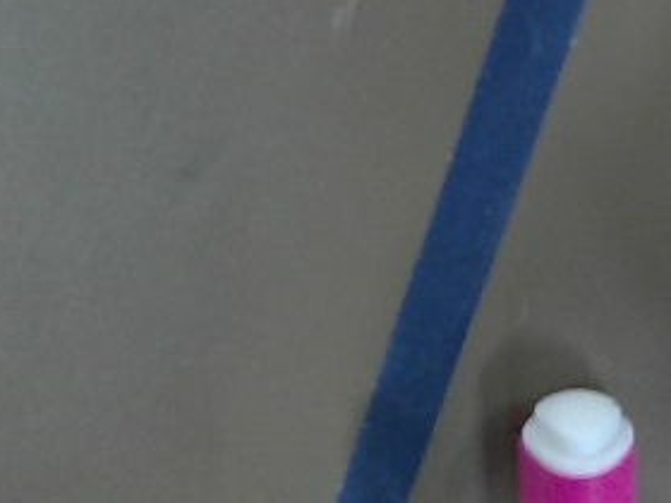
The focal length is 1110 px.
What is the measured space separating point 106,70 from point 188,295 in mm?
32

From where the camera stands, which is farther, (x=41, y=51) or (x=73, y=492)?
(x=73, y=492)

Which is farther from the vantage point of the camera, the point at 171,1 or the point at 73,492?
the point at 73,492

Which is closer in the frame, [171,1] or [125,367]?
[171,1]

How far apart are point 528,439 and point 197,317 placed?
0.159 ft

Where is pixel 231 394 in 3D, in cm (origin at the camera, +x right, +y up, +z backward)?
(-1.4, -2.0, -16.3)

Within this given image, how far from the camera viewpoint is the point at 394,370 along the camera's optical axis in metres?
0.159

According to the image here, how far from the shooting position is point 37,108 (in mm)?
149

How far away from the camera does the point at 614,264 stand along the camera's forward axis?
150 mm

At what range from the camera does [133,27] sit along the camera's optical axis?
14.3cm

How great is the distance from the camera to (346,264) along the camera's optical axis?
6.05 inches

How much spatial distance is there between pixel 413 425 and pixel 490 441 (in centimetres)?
1.1

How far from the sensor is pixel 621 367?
0.513 ft

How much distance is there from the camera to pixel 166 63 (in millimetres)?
145

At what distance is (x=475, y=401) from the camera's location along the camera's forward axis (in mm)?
160

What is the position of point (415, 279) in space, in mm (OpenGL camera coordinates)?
(11, -4, -154)

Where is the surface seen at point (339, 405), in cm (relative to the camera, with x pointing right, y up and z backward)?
(0.1, -2.2, -16.2)

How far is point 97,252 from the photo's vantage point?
0.156 meters

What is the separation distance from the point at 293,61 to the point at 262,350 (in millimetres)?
42

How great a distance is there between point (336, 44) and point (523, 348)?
5.0 cm
